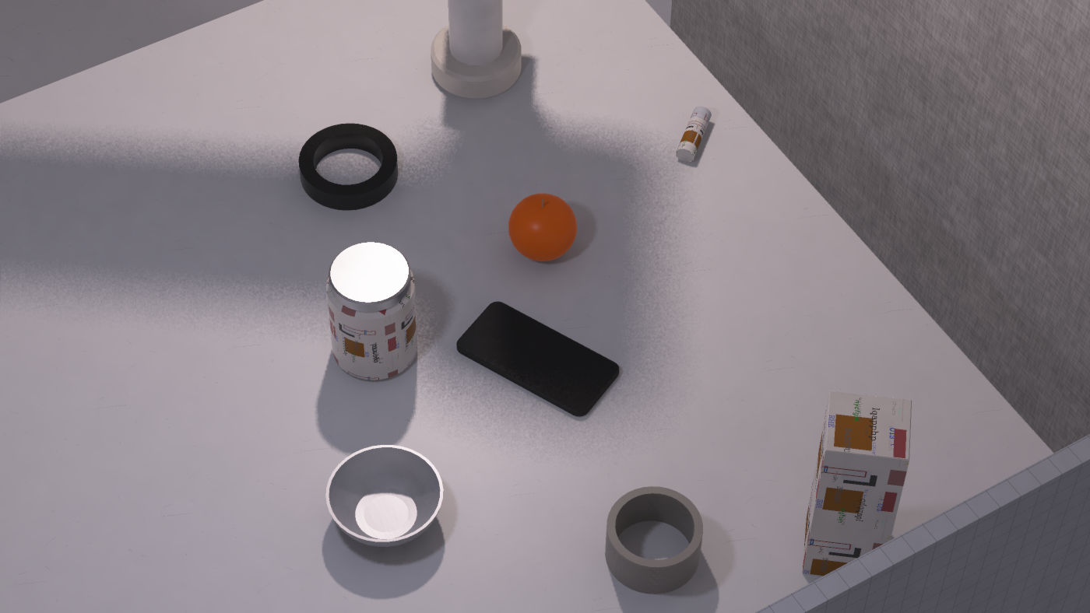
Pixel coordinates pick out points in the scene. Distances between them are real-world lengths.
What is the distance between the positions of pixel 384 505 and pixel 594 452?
0.718 feet

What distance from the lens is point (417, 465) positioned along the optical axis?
224.2 centimetres

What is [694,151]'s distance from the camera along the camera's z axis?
2.529m

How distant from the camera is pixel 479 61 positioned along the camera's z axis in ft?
8.451

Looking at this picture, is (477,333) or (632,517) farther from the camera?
(477,333)

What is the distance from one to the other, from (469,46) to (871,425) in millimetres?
742

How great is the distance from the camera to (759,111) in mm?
3039

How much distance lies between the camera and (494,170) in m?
2.527

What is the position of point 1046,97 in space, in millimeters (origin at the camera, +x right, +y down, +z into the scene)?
(536, -224, 2439)

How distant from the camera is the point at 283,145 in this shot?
8.355 ft

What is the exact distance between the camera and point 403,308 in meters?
2.270

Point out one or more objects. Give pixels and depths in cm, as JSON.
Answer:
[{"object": "bowl", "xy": [385, 495], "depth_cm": 224.9}]

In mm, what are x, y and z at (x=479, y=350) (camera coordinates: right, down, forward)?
(-68, 45, 2358)

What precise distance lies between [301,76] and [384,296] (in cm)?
46.0

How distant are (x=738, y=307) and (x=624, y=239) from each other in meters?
0.151

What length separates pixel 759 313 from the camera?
7.888 feet

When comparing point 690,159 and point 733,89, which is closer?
point 690,159
